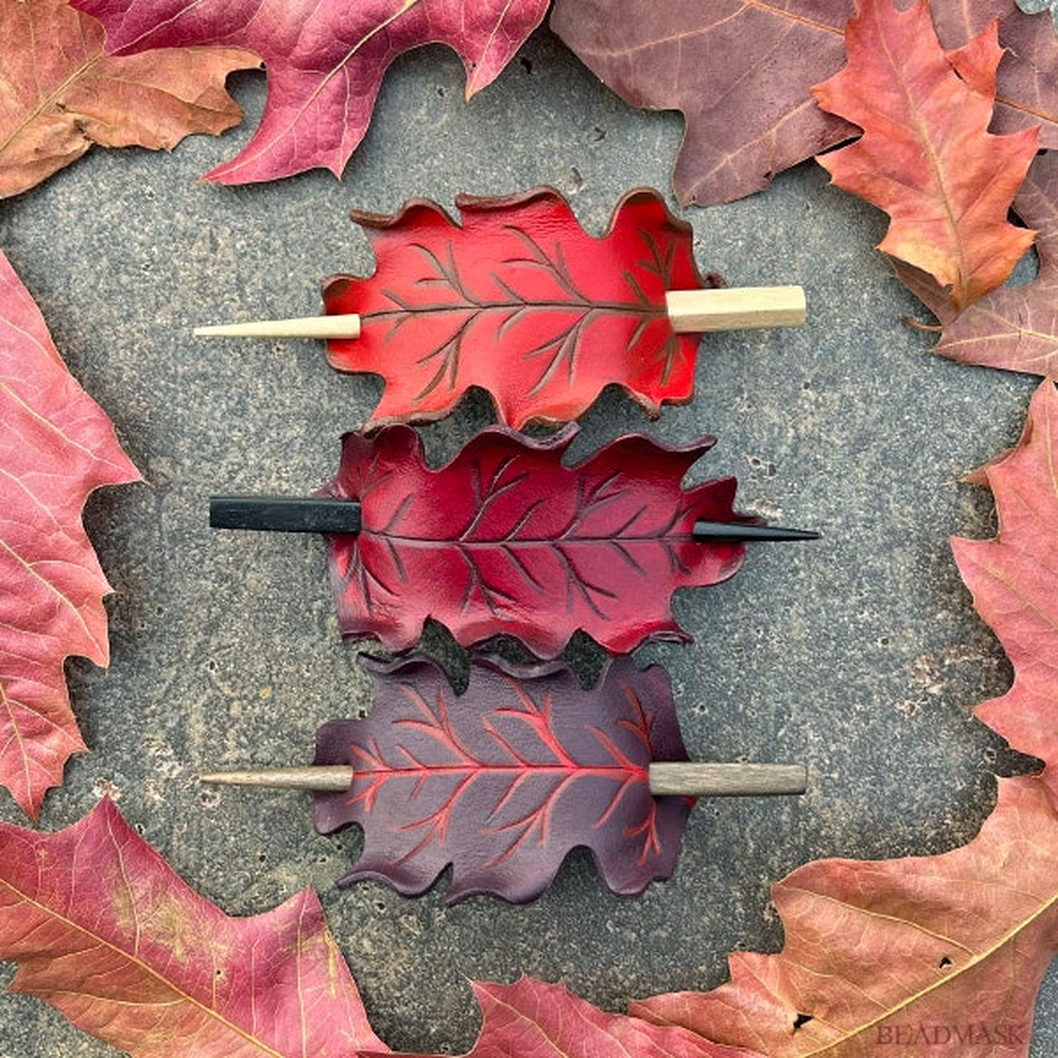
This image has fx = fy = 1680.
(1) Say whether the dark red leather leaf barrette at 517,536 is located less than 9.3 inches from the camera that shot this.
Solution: no
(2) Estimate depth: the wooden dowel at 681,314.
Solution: 16.8 inches
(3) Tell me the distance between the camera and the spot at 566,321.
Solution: 17.0 inches
